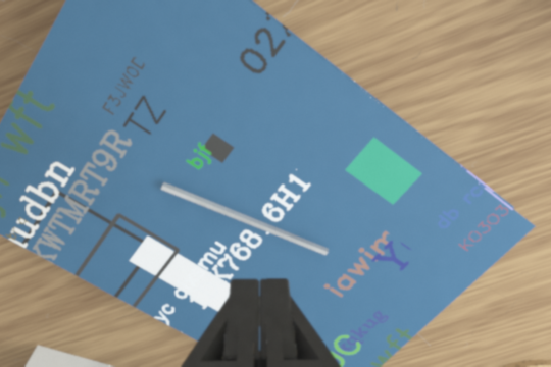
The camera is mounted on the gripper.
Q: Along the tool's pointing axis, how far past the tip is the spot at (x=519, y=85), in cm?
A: Along the tool axis, the spot at (x=519, y=85) sits beyond the tool tip by 8.2 cm.
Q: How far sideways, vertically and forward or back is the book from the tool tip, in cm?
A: From the current fingertip position, the book is reached by moving 0.7 cm to the left, 2.0 cm up and 6.4 cm forward.
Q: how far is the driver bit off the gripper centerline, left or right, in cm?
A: Centering the tool tip on the driver bit calls for a sideways translation of 0.6 cm to the left.
